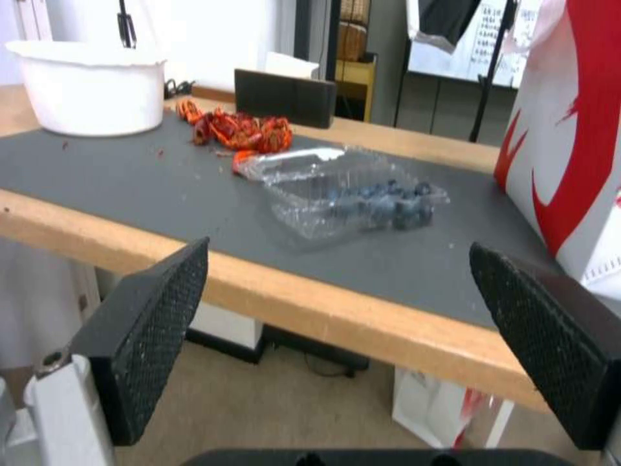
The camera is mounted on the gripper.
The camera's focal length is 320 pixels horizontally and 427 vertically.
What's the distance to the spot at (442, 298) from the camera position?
approx. 0.267 m
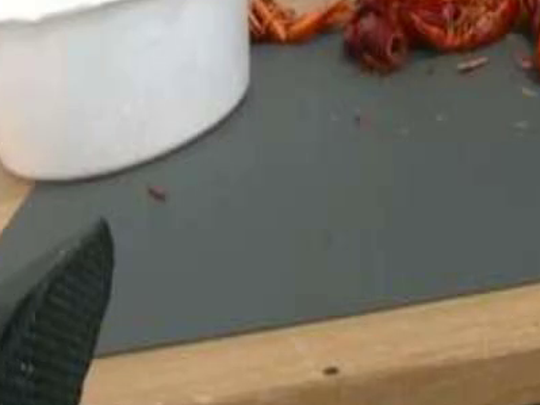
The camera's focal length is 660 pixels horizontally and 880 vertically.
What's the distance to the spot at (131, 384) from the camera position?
approx. 0.274 m
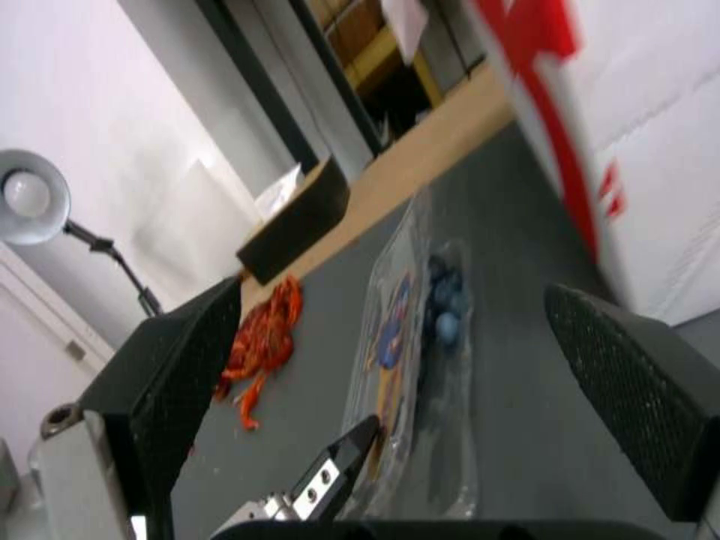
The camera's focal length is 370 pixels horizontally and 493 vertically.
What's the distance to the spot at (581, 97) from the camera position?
approx. 0.155 m
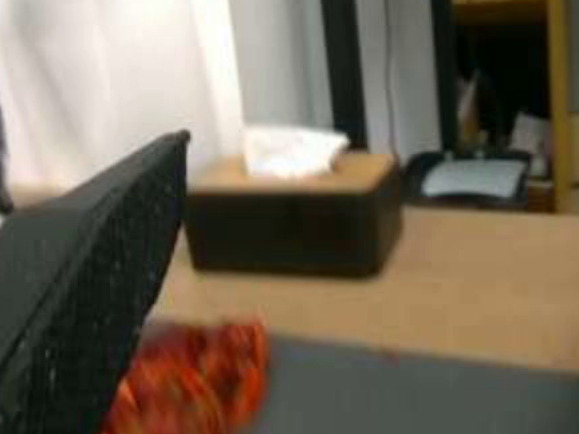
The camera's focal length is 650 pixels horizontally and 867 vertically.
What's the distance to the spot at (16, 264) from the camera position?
approx. 0.090 m
